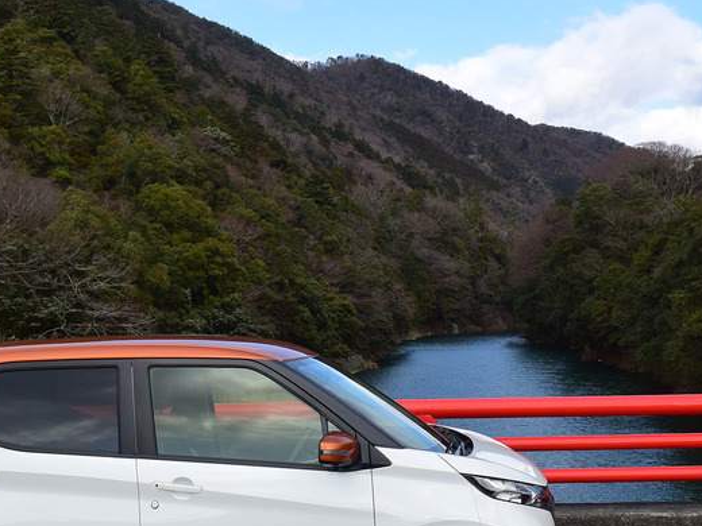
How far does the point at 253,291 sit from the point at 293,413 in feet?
168

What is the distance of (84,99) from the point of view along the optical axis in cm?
7065

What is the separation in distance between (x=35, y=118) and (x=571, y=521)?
214 ft

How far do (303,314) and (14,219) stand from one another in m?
23.5

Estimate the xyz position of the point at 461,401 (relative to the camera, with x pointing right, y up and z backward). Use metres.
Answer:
(0.78, -0.99, -6.78)

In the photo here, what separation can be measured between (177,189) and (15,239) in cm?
1457

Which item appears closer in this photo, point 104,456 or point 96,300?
point 104,456

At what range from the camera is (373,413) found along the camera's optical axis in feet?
15.0

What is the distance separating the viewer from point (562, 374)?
56.5 metres

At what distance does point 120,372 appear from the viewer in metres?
4.45

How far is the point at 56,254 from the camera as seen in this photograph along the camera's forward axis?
39306mm

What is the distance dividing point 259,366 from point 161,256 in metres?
43.4

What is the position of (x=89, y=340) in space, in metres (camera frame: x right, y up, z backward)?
(-1.28, -0.38, -4.71)

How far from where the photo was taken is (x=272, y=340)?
5006mm

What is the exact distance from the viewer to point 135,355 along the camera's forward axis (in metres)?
4.50

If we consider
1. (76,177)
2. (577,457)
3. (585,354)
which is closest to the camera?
(577,457)

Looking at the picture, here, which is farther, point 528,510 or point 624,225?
point 624,225

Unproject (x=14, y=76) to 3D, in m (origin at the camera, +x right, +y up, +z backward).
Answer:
(-24.05, 13.28, -69.70)

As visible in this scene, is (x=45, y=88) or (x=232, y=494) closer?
(x=232, y=494)

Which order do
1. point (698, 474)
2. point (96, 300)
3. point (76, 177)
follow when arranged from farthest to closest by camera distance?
point (76, 177), point (96, 300), point (698, 474)

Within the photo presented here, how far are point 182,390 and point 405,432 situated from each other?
107 cm

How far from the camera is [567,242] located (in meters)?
76.6

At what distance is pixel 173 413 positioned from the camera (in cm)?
438
